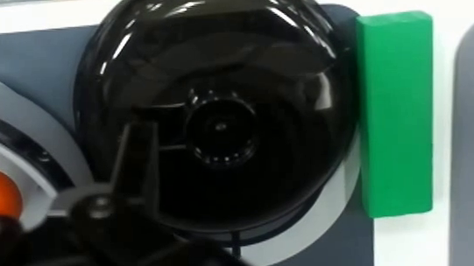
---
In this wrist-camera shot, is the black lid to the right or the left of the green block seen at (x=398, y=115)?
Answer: Left.
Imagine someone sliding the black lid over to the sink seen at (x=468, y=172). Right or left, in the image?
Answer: Right.
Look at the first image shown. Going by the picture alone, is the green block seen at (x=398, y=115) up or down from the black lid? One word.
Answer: Down.
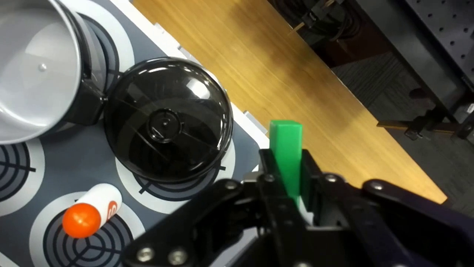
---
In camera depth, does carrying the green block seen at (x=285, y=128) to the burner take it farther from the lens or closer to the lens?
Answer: Farther.
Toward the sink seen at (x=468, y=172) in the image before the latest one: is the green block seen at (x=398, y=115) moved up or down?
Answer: Down.
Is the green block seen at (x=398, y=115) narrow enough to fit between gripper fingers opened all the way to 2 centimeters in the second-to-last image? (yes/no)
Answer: No.
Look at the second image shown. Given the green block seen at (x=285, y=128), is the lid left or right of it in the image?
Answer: Left.
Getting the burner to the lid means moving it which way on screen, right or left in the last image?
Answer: Right.
